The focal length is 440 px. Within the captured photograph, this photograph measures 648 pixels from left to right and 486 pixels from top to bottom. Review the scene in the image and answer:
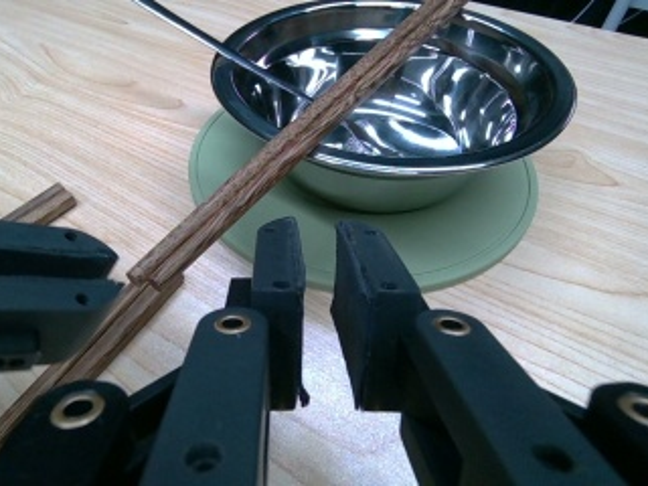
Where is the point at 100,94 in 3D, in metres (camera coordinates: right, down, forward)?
(-0.134, -0.089, 0.250)

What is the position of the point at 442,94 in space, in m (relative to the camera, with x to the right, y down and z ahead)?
(0.055, -0.071, 0.214)

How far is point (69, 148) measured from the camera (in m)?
0.21

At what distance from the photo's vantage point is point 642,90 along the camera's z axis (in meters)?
0.28

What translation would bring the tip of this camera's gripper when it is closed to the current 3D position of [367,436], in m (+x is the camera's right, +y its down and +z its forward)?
(0.015, 0.051, 0.019)

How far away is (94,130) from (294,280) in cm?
21.0

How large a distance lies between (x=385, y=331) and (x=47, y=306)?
6.9 centimetres

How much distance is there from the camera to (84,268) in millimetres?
102

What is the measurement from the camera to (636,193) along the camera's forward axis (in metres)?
0.21

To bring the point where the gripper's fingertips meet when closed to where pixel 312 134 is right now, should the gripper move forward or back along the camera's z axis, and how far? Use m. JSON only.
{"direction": "forward", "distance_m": 0.024}

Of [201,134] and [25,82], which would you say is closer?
[201,134]

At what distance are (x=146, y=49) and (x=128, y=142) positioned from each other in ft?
0.35

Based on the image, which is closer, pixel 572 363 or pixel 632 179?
pixel 572 363

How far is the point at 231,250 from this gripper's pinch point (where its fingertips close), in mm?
73

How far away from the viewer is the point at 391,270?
73 mm

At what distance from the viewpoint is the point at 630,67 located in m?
0.29

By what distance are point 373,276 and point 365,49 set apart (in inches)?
7.31

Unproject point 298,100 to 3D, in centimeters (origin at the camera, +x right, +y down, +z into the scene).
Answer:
(-1.2, -6.5, 19.9)

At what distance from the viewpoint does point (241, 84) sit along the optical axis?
17.5 cm

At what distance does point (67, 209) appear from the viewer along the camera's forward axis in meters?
0.19

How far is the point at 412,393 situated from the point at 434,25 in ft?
0.58

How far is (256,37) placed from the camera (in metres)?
0.20

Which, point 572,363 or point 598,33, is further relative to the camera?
point 598,33

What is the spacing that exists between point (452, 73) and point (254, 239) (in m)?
0.12

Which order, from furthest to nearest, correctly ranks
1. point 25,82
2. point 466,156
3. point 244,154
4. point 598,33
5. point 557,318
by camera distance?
1. point 598,33
2. point 25,82
3. point 244,154
4. point 557,318
5. point 466,156

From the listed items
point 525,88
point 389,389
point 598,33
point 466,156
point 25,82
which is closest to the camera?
point 389,389

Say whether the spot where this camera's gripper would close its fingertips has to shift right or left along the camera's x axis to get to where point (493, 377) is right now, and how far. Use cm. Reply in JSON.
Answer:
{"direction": "right", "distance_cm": 2.3}
